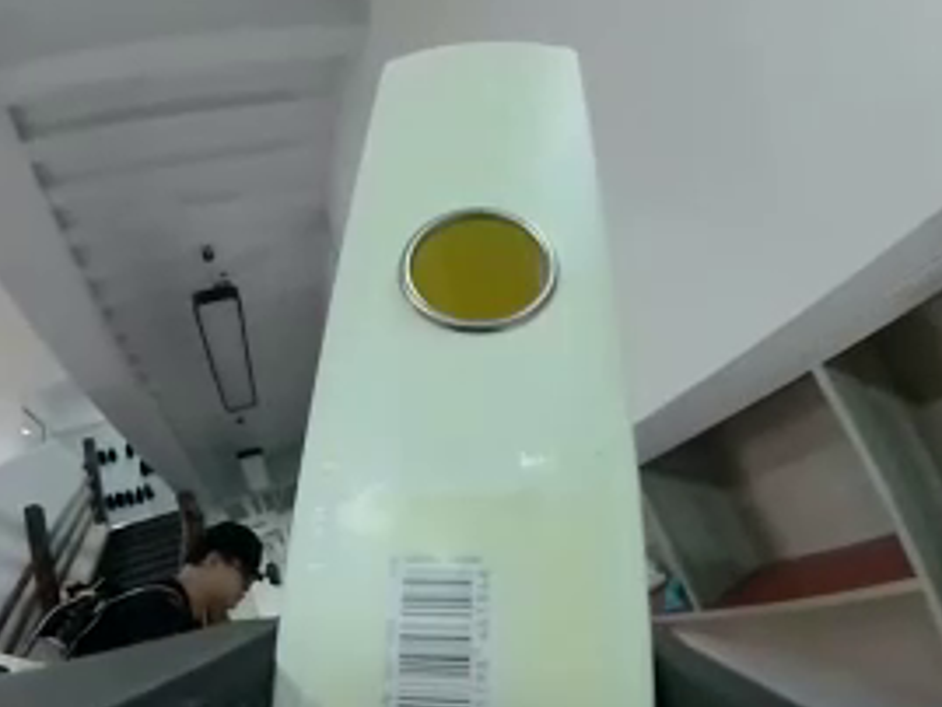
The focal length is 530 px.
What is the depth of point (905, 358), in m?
0.448
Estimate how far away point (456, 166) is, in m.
0.112
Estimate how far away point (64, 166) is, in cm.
152.0
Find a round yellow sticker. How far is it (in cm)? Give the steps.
Pixel: (478, 267)
Edge pixels: (400, 269), (555, 269)
Size in pixels = 555 - 400 = 155 px
Real size ≈ 3.1 cm
Distance = focal length * real size / size in pixels = 530 * 3.1 / 155 = 10.6 cm
